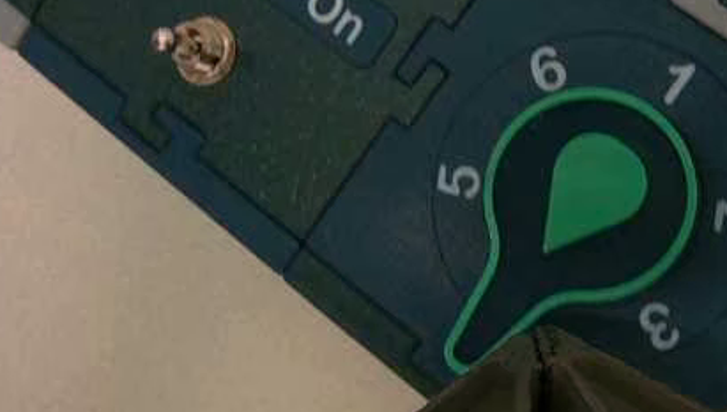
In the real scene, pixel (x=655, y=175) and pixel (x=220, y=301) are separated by 7.6 inches, point to point.
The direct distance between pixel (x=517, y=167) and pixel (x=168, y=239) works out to 7.2 inches.
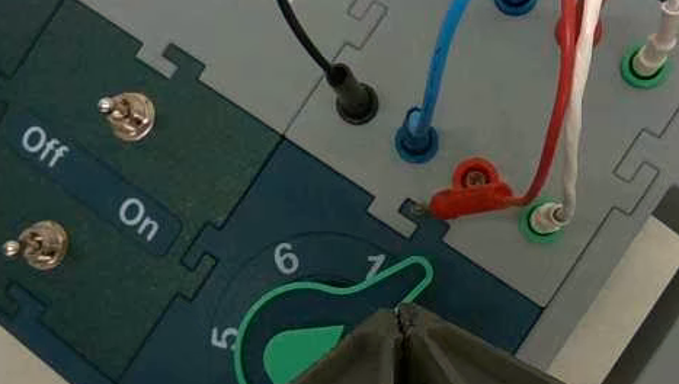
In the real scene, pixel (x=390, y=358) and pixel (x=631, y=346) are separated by 5.1 inches, point to point.
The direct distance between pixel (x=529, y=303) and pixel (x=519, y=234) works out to 0.8 inches.
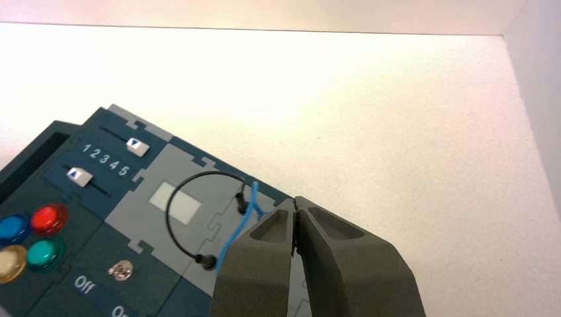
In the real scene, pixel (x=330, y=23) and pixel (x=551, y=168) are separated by 14.5 inches, point to point.
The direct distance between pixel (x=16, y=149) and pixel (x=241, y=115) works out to 13.4 inches.
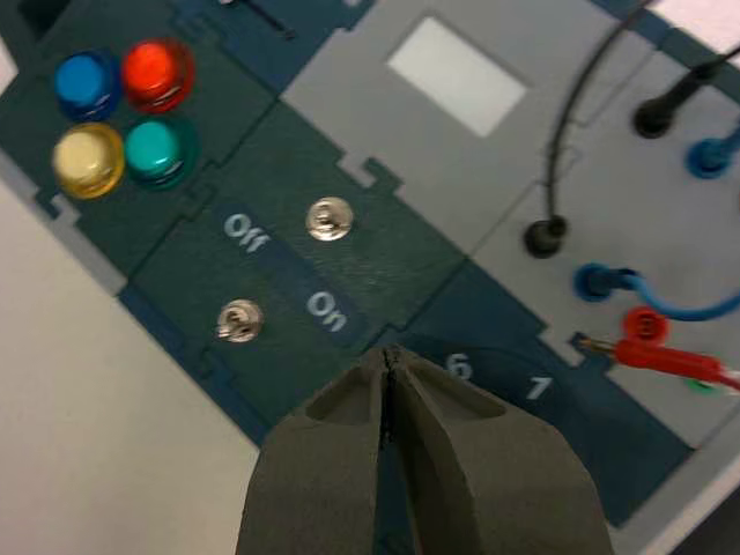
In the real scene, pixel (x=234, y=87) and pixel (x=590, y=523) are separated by 7.5 inches, point to point.
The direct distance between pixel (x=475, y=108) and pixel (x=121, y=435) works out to 10.6 inches.
